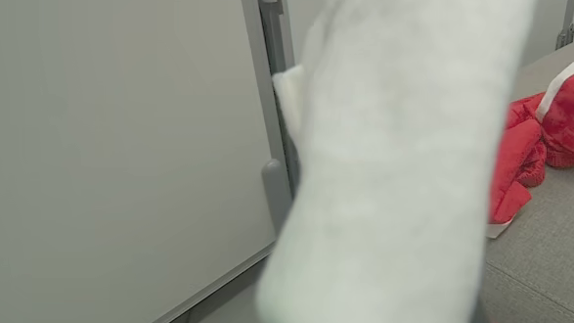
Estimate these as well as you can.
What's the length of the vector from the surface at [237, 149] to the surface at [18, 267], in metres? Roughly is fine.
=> 0.31 metres
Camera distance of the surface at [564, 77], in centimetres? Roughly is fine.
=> 43 centimetres
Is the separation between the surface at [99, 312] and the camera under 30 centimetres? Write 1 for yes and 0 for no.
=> 0
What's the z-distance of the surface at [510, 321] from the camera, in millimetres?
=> 380 millimetres
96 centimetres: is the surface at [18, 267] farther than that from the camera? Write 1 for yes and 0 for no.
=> 0
